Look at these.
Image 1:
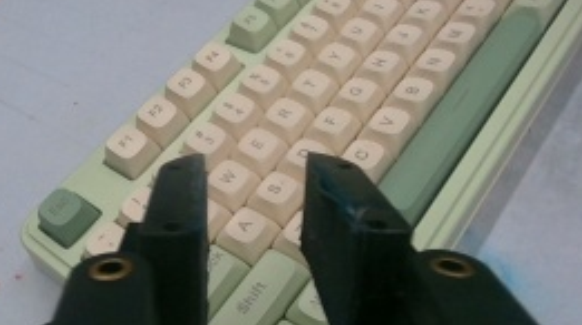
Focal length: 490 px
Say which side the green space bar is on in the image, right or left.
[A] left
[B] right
B
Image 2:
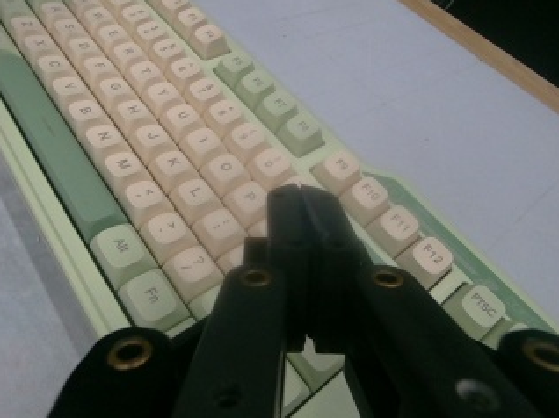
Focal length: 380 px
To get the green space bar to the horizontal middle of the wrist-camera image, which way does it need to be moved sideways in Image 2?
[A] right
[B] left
A
